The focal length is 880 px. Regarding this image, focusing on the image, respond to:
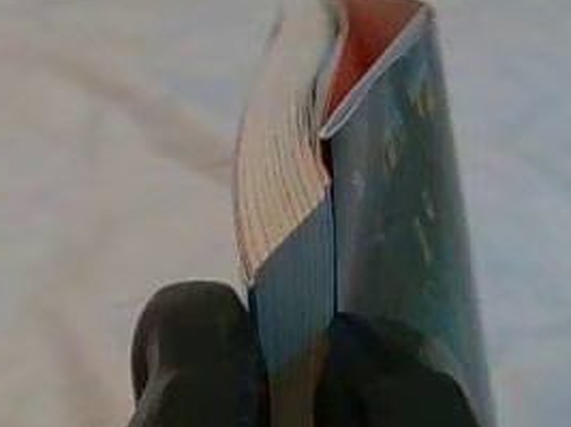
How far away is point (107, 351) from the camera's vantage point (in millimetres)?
324

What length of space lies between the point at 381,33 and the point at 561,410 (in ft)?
0.711

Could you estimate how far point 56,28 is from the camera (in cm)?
57.0

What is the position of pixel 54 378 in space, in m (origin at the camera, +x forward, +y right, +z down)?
(0.314, -0.086, 0.062)

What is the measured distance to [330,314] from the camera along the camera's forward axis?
0.313 feet

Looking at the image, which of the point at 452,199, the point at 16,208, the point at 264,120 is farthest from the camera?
the point at 16,208

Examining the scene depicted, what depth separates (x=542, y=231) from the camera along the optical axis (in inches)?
14.67

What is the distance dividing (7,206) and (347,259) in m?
0.326

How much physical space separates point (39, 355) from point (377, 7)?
9.17 inches

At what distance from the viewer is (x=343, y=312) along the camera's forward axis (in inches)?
3.70

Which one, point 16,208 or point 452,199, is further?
point 16,208

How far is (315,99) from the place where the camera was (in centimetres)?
11.7

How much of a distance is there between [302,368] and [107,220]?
0.307 m

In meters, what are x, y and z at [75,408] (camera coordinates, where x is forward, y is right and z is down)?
(0.305, -0.076, 0.071)

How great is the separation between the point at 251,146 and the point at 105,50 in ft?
1.470

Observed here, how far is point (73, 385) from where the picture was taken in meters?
0.313

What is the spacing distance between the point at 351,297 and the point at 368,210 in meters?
0.013

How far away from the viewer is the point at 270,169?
0.353 ft

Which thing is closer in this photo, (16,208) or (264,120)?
(264,120)

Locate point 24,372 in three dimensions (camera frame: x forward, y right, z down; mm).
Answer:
(317, -99, 60)

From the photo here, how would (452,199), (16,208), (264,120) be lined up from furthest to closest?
(16,208) > (452,199) > (264,120)

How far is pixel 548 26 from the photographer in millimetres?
531
